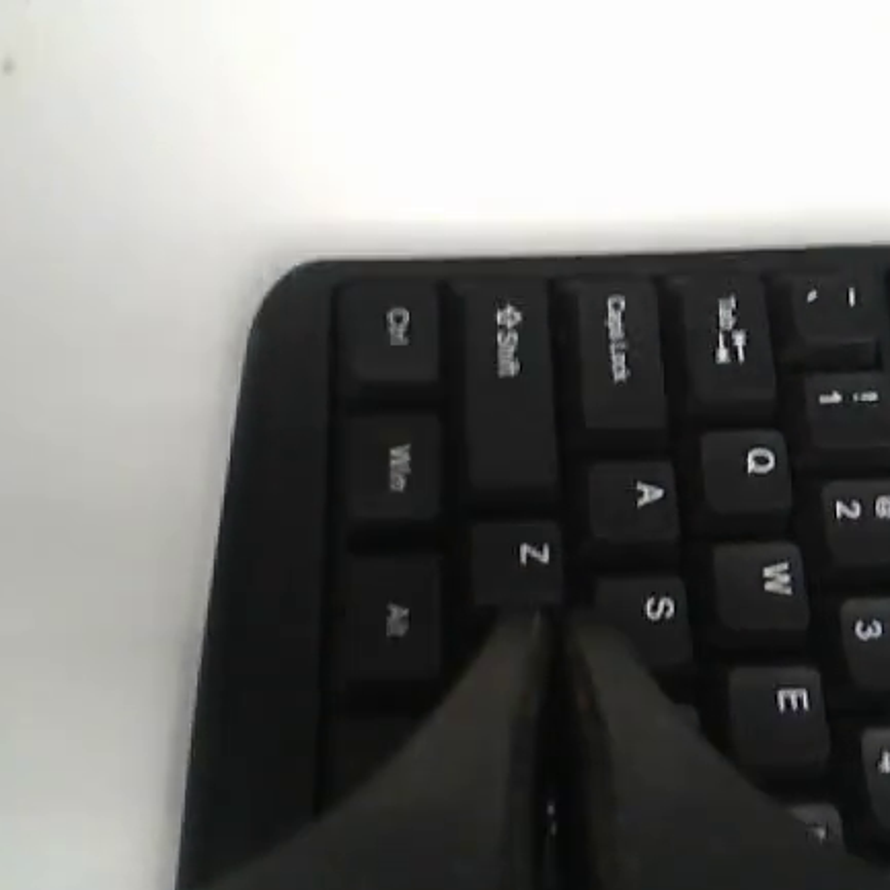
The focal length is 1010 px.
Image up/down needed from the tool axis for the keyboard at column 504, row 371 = up
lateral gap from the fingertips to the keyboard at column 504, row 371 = left 0.7 centimeters
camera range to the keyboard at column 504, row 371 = 16.8 centimeters
